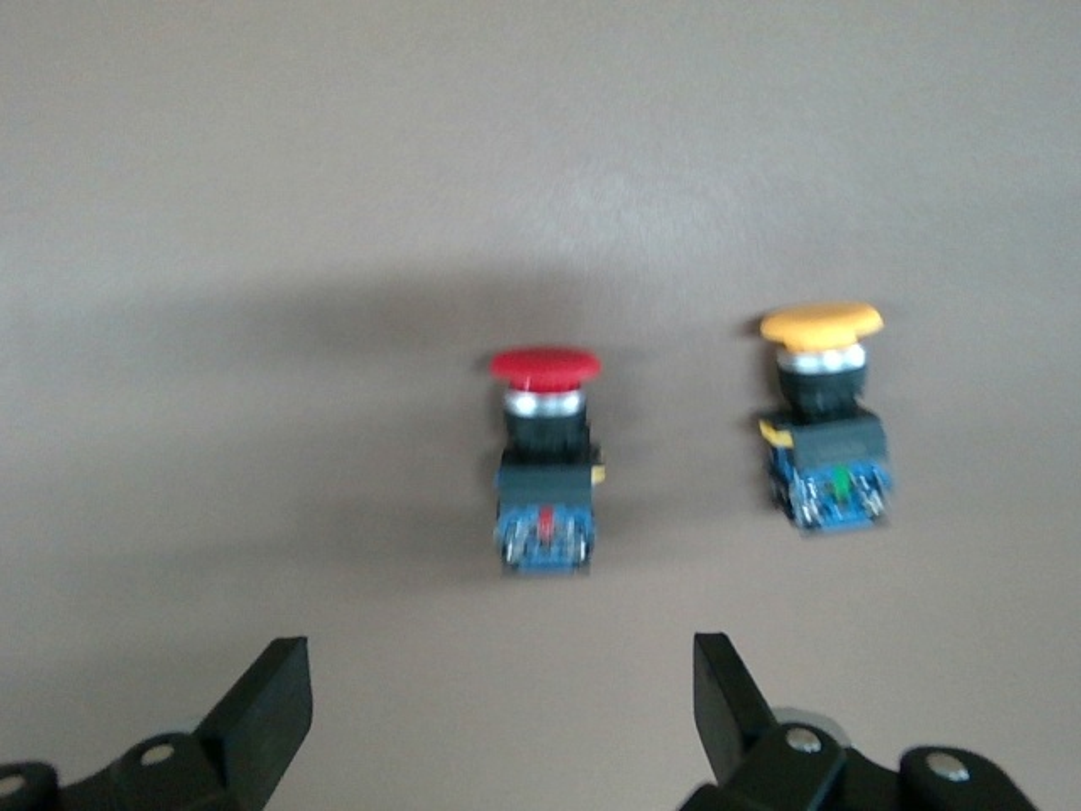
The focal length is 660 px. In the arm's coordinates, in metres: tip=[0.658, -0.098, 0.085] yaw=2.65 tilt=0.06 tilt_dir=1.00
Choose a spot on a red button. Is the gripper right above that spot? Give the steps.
Red button: at (546, 370)
Going straight down, the gripper lands at: (512, 542)
Error right in the picture ≈ 0.013 m
Error up in the picture ≈ 0.061 m
Picture right, in the arm's axes = (cos(yaw), sin(yaw)) = (cos(2.65), sin(2.65)) = (-0.882, 0.472)
Picture up, in the arm's axes = (-sin(yaw), cos(yaw)) = (-0.472, -0.882)
Move = error right × picture right + error up × picture up = 0.013 × (-0.882, 0.472) + 0.061 × (-0.472, -0.882) = (-0.040, -0.048) m
Goal = tip + move = (0.658, -0.098) + (-0.040, -0.048) = (0.618, -0.146) m
Length of the move = √((-0.040)² + (-0.048)²) = 0.062 m
Lined up (within 0.02 m)? 0.062 ≥ 0.02, so no
